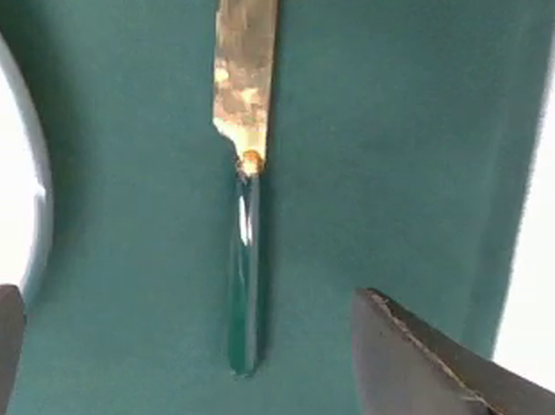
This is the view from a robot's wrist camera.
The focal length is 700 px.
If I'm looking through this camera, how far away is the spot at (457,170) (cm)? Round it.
The range from the camera to the spot at (457,170) is 21 cm.
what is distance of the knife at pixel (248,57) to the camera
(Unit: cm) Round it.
The distance from the camera to the knife at pixel (248,57) is 20 cm.
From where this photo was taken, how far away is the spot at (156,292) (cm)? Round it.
Seen from the camera, the spot at (156,292) lies at a depth of 24 cm.
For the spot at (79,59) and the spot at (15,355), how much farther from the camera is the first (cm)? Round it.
The difference in camera distance, the spot at (79,59) minus the spot at (15,355), is 7 cm.
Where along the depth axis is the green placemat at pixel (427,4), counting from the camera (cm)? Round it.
The distance between the camera and the green placemat at pixel (427,4) comes out to 19 cm.
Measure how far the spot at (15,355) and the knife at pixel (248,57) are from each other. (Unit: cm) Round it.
The spot at (15,355) and the knife at pixel (248,57) sit about 10 cm from each other.
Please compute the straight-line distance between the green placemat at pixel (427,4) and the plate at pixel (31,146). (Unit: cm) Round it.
Measured in 3D, the distance from the green placemat at pixel (427,4) to the plate at pixel (31,146) is 12 cm.
